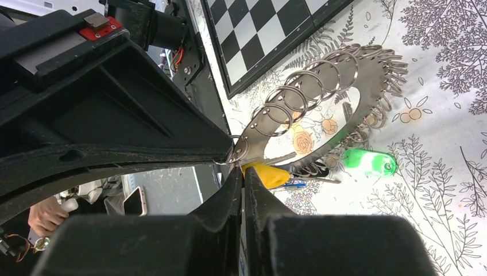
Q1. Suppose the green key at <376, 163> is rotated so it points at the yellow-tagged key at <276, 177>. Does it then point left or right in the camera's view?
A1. left

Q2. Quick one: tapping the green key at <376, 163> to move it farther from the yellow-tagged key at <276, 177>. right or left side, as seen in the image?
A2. left

